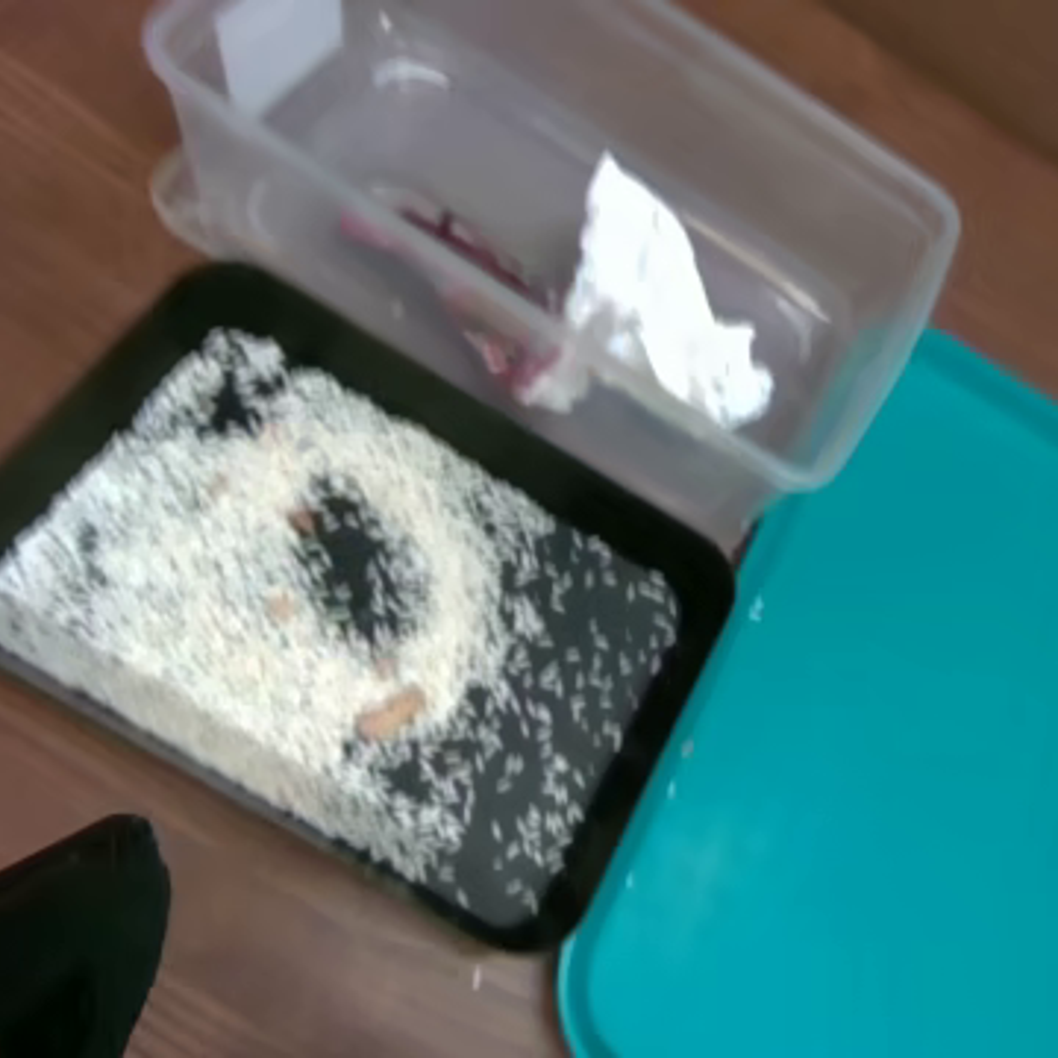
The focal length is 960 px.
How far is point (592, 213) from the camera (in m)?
0.44
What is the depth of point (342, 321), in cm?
41.1
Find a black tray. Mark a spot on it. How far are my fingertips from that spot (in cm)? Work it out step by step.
Where the fingertips would meet: at (617, 870), depth ≈ 9.5 cm
Black tray: at (227, 295), depth ≈ 41.4 cm
Forward = object depth - fingertip depth = 41.4 - 9.5 = 31.9 cm
Right of the fingertips ≈ -17.3 cm
Down from the fingertips ≈ -13.7 cm
Total distance = √(forward² + right² + down²) = √(31.9² + (-17.3)² + (-13.7)²) = 38.8 cm
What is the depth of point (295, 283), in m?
0.43
